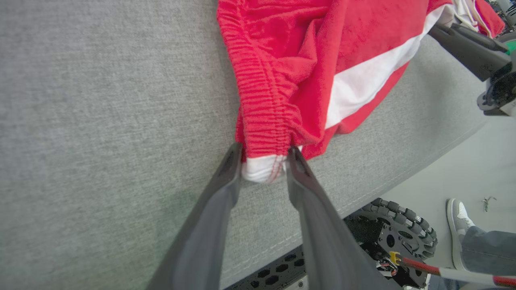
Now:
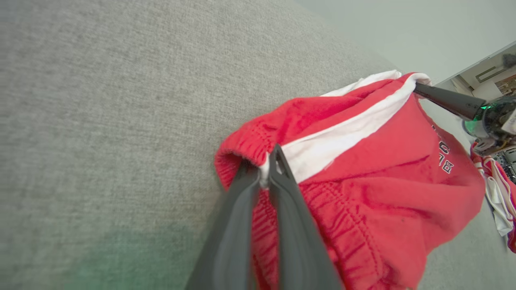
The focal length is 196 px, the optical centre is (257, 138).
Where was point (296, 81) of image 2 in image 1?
out of view
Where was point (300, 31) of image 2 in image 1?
out of view
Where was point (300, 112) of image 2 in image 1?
out of view
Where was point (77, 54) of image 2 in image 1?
out of view
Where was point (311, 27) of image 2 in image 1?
out of view
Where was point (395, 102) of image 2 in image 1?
out of view
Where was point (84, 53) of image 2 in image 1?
out of view
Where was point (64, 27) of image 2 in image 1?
out of view
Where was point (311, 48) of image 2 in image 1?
out of view
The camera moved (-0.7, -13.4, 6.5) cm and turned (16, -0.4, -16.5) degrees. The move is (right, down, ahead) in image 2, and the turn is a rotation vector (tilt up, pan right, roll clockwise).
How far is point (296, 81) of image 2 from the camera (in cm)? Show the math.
Same point in image 1: out of view, so can't triangulate
Depth by eye ≈ 15.1 cm
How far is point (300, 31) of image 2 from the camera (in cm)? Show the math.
Same point in image 1: out of view, so can't triangulate
Depth by eye ≈ 18.8 cm
